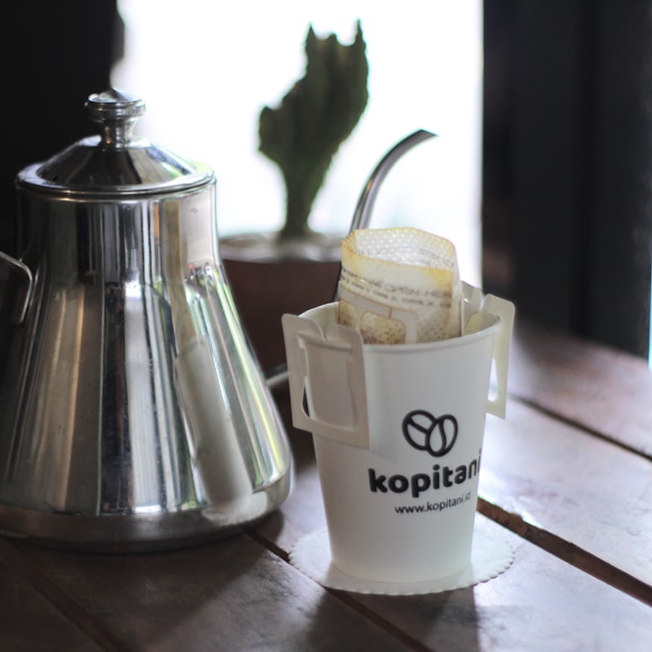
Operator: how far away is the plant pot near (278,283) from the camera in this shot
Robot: 83.2 centimeters
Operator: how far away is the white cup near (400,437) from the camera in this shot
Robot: 62.6 centimeters
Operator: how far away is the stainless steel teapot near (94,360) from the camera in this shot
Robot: 67.0 centimeters
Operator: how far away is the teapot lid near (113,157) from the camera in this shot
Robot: 68.1 centimeters
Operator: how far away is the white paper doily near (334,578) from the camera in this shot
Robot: 65.9 centimeters
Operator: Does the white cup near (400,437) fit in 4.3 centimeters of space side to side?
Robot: No
